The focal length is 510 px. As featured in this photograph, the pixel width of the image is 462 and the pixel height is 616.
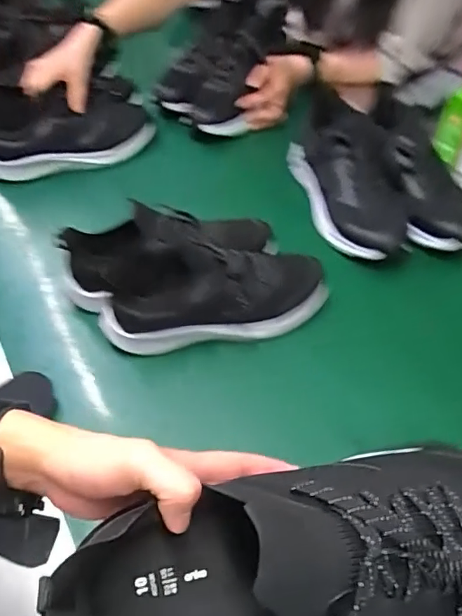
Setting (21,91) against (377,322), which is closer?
(377,322)

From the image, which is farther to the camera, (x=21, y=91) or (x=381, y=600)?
(x=21, y=91)

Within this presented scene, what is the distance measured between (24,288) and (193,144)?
464 mm

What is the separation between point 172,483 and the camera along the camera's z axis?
0.794ft

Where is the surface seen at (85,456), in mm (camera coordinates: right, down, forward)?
(-77, 78, 257)

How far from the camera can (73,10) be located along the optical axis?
1219mm

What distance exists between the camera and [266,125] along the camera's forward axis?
1114 mm

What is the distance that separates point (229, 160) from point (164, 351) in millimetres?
496

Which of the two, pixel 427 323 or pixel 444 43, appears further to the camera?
pixel 444 43

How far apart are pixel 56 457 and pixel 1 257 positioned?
69.4 cm

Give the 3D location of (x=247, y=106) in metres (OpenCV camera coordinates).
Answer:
(0.026, -0.375, 1.097)

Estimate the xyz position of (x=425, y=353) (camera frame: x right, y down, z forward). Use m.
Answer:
(0.295, 0.075, 0.817)

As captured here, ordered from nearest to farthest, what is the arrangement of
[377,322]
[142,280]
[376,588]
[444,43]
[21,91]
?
[376,588]
[142,280]
[377,322]
[21,91]
[444,43]

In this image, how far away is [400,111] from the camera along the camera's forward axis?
1.102 m

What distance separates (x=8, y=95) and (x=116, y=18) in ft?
0.847

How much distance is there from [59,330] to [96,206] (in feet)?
1.134

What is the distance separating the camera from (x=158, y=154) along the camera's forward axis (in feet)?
3.489

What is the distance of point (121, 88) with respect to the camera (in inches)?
43.90

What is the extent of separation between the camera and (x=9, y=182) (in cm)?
99.9

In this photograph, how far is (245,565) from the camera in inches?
11.45

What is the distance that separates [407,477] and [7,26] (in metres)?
1.200

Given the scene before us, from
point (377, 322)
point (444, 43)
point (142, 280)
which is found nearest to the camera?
point (142, 280)

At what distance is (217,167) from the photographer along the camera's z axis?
3.547 ft
